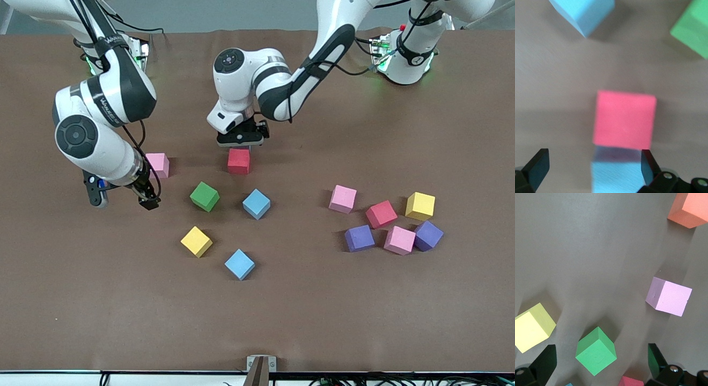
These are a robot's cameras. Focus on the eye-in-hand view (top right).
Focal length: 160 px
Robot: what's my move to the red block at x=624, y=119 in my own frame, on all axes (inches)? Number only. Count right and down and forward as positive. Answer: [1.2, -1.6, 0.4]
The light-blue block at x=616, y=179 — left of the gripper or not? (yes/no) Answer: No.
